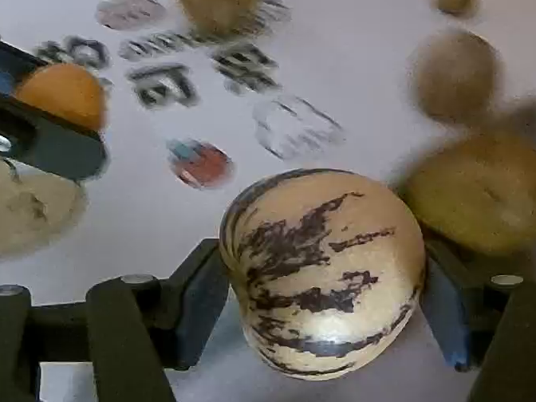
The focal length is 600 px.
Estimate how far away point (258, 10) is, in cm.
37.1
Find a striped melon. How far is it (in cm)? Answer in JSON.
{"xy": [322, 251], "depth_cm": 12.0}
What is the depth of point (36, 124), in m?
0.170
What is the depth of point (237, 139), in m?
0.289
